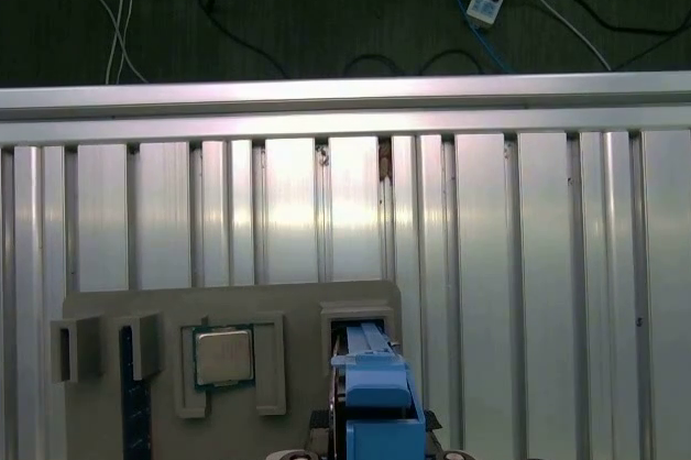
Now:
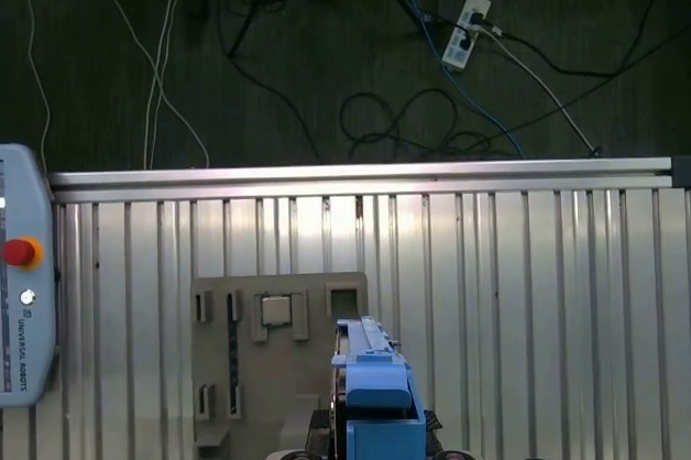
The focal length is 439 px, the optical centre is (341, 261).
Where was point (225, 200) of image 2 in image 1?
[130, 146]
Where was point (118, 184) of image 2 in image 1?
out of view
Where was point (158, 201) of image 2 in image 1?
[5, 148]
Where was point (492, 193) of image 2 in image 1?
[633, 133]
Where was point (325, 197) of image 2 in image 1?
[319, 139]
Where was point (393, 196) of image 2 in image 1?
[449, 138]
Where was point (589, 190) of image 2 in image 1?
out of view
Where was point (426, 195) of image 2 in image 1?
[511, 136]
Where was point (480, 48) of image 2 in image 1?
[512, 1]
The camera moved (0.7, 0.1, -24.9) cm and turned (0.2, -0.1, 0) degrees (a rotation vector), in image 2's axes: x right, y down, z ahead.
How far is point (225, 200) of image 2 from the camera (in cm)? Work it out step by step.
Match in image 1: (130, 146)
Lens distortion: small
Without the rotation = (130, 146) rotated by (-0.2, 0.1, 0) degrees = (131, 148)
Shift in x = 131 − 225 = -94 px
Pixels from centre = 131 − 341 = -210 px
Depth = (focal length × move right − pixels from centre × move ahead) / shift = (439 × 0.7 − (-210) × (-24.9)) / (-94) = (307.3 − 5229) / (-94) = -4921.7 / (-94) = 52.4 cm
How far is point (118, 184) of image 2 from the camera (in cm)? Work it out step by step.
Match in image 1: out of view, so can't triangulate
Depth by eye ≈ 52.7 cm
